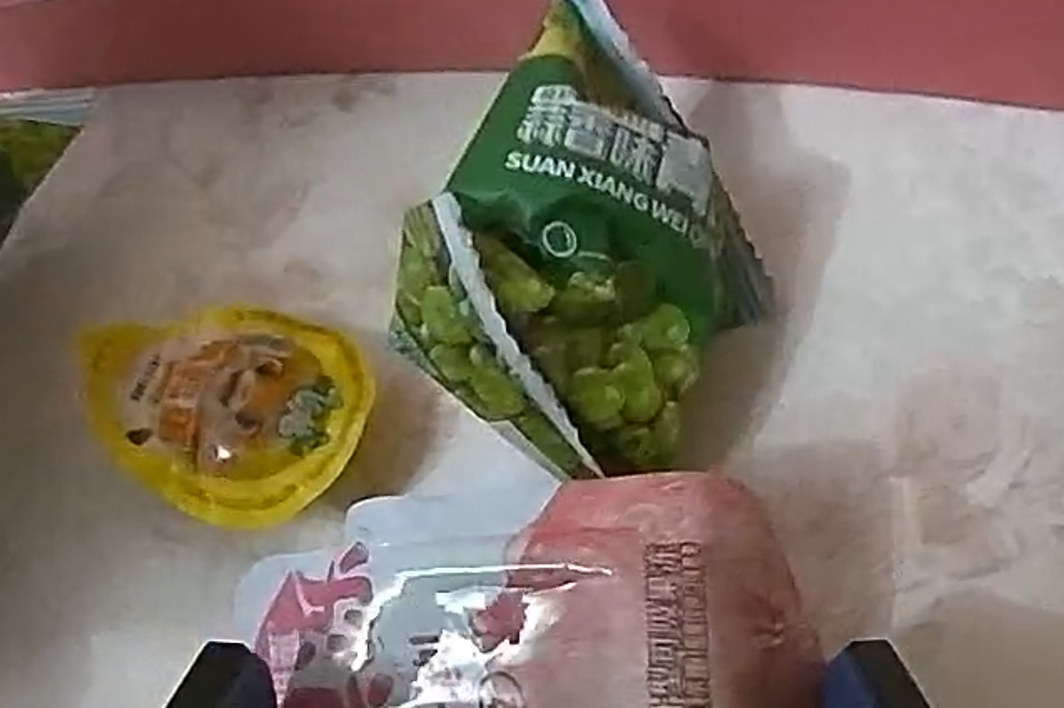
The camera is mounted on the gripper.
Is the green pea bag at (573, 276)'s width under 20mm? -> no
Where along the depth axis is the green pea bag at (573, 276), counting from the camera (millimeters)? Digits only. -> 130
